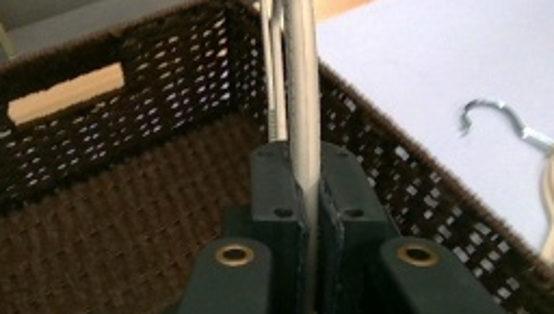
<question>How far apart are the point at (358, 113) and the point at (120, 48) in real space, point to point?
1) 25.2 centimeters
2) 38.1 centimeters
3) 10.9 centimeters
4) 16.6 centimeters</question>
<answer>4) 16.6 centimeters</answer>
<question>How far apart are the point at (206, 299) and the point at (208, 148) in real space, point to point?
1) 155.6 centimeters
2) 337.4 centimeters
3) 71.8 centimeters
4) 33.1 centimeters</question>
<answer>4) 33.1 centimeters</answer>
<question>How far apart are the point at (74, 243) and the point at (498, 40) in real space, point to point?
1) 83.1 centimeters
2) 46.2 centimeters</question>
<answer>2) 46.2 centimeters</answer>
<question>Depth of the point at (208, 148) minus depth of the point at (120, 48)?
1) 7.6 centimeters
2) 3.5 centimeters</question>
<answer>1) 7.6 centimeters</answer>
<question>What's the z-distance of the point at (206, 299) from the camera?
1) 6.2 centimeters
2) 0.7 centimeters
3) 1.5 centimeters
4) 3.1 centimeters</question>
<answer>1) 6.2 centimeters</answer>
<question>How far from the camera would you say the point at (74, 243) is?
1) 18.4 centimeters
2) 32.7 centimeters</question>
<answer>2) 32.7 centimeters</answer>
